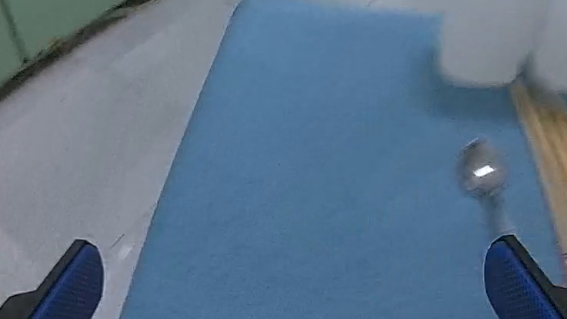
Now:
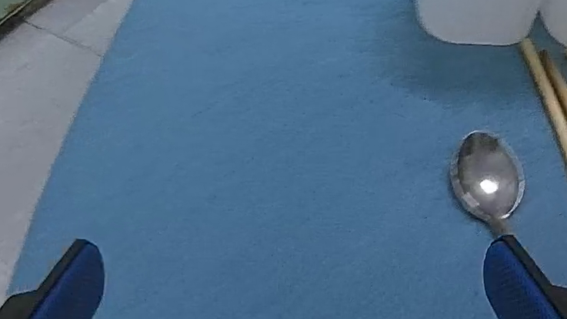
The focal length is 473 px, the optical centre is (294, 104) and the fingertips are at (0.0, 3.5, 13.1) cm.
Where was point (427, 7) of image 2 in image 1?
[447, 50]
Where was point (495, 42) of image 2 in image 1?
[497, 80]
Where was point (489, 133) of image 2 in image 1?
[488, 152]
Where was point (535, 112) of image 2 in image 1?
[524, 140]
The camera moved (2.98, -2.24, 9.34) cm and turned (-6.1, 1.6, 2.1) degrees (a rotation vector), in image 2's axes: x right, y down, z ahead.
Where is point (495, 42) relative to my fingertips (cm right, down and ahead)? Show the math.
In image 1: (497, 80)
Lens distortion: too large to triangulate
Depth ≈ 23.6 cm
Right of the camera ≈ 10.8 cm
Down from the camera ≈ -3.3 cm
Offset = (right, down, depth) − fingertips = (10.8, -3.3, 23.6) − (0.0, 3.5, 13.1) = (10.8, -6.8, 10.5) cm
If I closed now, would that point be between the fingertips? no
